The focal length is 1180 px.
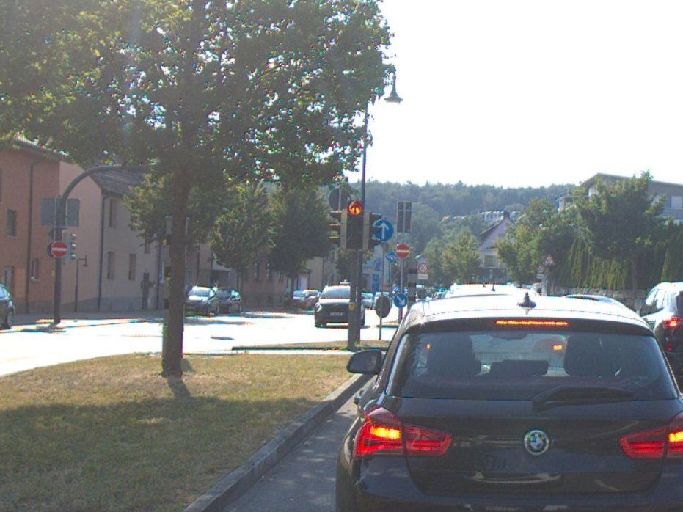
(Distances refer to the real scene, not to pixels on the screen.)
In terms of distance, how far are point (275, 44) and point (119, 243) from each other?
51278 millimetres

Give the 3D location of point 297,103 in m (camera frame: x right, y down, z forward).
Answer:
(-0.59, -2.00, 16.48)

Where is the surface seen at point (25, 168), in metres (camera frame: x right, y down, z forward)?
(-13.70, -3.65, 53.91)

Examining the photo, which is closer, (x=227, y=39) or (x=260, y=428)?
(x=260, y=428)

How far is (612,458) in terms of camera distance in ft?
15.6

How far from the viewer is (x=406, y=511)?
4859 mm

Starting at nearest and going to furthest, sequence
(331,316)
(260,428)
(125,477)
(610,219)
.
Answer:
(125,477)
(260,428)
(331,316)
(610,219)

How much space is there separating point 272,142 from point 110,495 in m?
9.31

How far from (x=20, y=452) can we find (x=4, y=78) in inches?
157

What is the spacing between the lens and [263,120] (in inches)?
674

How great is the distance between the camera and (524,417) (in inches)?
188

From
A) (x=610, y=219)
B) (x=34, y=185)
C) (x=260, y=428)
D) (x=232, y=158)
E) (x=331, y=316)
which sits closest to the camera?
(x=260, y=428)

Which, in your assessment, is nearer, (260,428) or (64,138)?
(260,428)

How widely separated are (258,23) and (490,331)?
438 inches

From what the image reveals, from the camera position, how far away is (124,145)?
1671 centimetres

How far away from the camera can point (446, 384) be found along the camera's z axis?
16.7 ft

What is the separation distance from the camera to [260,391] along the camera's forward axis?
16034mm

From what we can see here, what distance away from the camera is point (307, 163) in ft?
63.6

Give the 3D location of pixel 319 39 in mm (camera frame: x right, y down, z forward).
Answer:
(-291, -2852, 16652)

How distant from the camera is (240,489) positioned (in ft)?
27.7

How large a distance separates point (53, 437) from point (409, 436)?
19.9 feet

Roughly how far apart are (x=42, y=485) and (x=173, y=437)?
8.91ft

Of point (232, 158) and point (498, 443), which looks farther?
point (232, 158)
